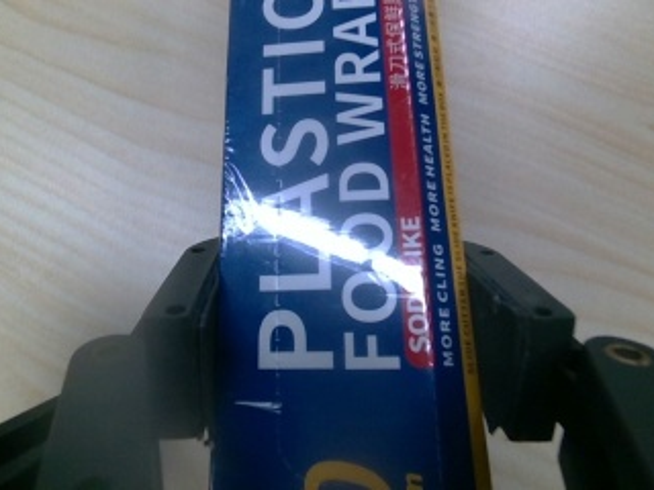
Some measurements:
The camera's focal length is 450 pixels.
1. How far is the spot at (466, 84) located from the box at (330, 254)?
The real-world distance between the spot at (466, 84) and the box at (330, 254) is approximately 11.9cm.
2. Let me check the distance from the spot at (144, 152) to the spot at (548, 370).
In the real scene, the spot at (144, 152) and the spot at (548, 370) are separated by 12.9cm, point to point.
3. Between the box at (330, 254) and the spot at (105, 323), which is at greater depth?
Given the box at (330, 254) and the spot at (105, 323), the farther one from the lens is the spot at (105, 323).
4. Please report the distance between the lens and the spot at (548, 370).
The depth of the spot at (548, 370) is 7.0cm.
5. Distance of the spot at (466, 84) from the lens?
The z-distance from the camera to the spot at (466, 84) is 16.2cm.
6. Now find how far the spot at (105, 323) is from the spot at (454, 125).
distance from the spot at (454, 125) to the spot at (105, 323) is roughly 13.1cm
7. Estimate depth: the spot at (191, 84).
In this image, the depth of the spot at (191, 84) is roughly 15.1cm.
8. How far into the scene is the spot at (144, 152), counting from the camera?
From where the picture was taken, the spot at (144, 152) is about 14.3cm away.
